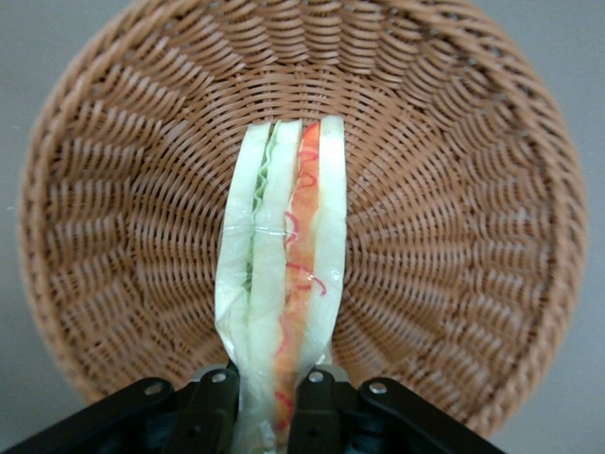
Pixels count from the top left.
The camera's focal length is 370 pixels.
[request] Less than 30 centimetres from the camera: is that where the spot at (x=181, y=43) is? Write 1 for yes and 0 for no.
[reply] 1
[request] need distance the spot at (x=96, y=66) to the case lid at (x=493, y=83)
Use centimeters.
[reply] I can't spot any case lid.
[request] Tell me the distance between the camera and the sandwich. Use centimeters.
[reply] Roughly 13.5 centimetres.
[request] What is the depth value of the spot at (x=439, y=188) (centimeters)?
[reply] Roughly 21.8 centimetres.
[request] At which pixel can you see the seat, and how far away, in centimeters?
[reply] I don't see any seat in this image.
